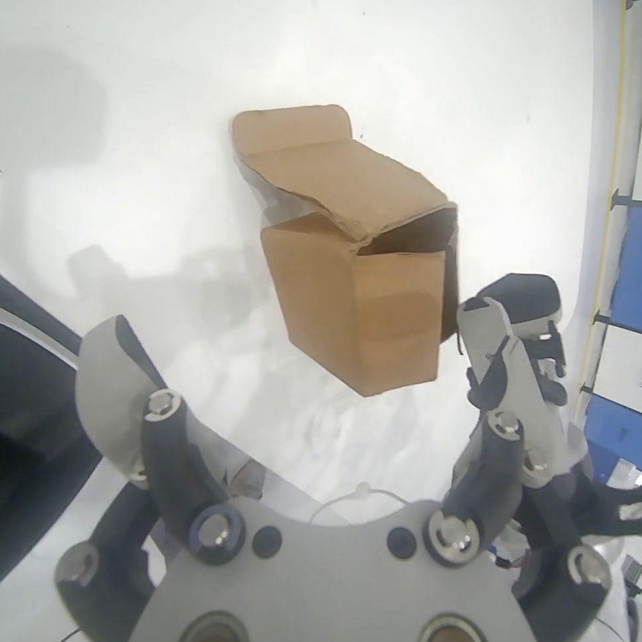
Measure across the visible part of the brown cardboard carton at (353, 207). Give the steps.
Physical size ≈ 16.8 cm
Opposite edges: (325, 106), (403, 385)
Size in the image = √((403 − 325)² + (385 − 106)²) = 290 px
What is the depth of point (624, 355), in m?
3.497
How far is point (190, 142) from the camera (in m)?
0.150
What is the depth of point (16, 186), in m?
0.117
